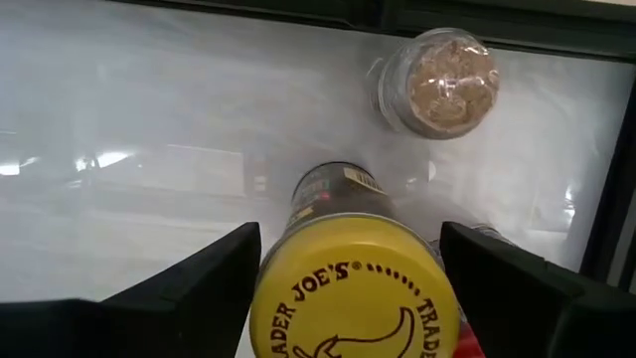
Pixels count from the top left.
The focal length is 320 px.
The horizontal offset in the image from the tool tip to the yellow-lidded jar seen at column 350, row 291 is 0.4 cm left.
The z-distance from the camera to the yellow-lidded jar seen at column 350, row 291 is 7.2 cm.
